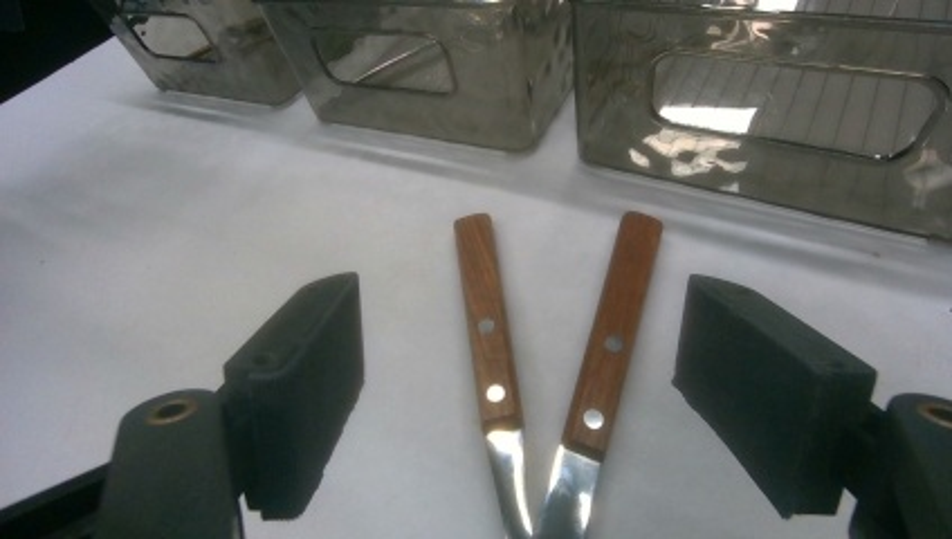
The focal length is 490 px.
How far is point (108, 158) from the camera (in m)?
0.335
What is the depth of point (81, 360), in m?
0.221
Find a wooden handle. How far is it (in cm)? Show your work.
Location: (593, 412)
Edge pixels: (593, 330), (634, 341)
Size in the image = √((634 − 593)² + (341 − 330)²) = 42 px
Actual size ≈ 1.4 cm
Depth = focal length × actual size ÷ size in the image = 490 × 1.4 ÷ 42 = 16.3 cm
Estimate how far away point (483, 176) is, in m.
0.244
